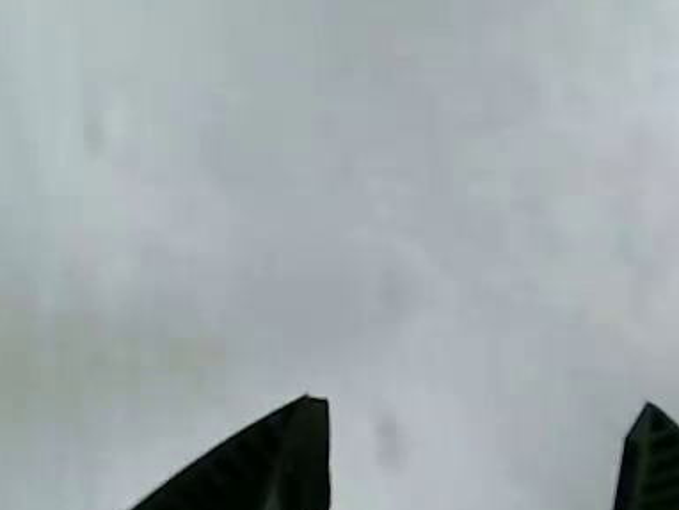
Q: Give me the depth of the surface at (662,231).
Options: 18.6 centimetres | 40.5 centimetres | 88.3 centimetres
A: 18.6 centimetres
Q: What's the camera depth reading for the surface at (34,121)?
Options: 45.9 centimetres | 21.1 centimetres | 14.3 centimetres | 31.1 centimetres
A: 21.1 centimetres
Q: Depth estimate for the surface at (541,395), please.
Options: 31.4 centimetres | 18.6 centimetres
A: 18.6 centimetres
Q: What's the z-distance of the surface at (359,503) from the camera?
Options: 13.0 centimetres | 27.8 centimetres | 19.0 centimetres
A: 19.0 centimetres
Q: How far off is the surface at (349,342) from whoever took this picture?
Options: 11.4 centimetres | 19.4 centimetres
A: 19.4 centimetres
Q: What's the depth of the surface at (512,386) in this frame?
Options: 56.0 centimetres | 18.7 centimetres | 32.4 centimetres
A: 18.7 centimetres
Q: How much distance separates the camera from the surface at (464,20)?
Options: 19.8 centimetres | 42.0 centimetres | 189.0 centimetres | 89.1 centimetres
A: 19.8 centimetres
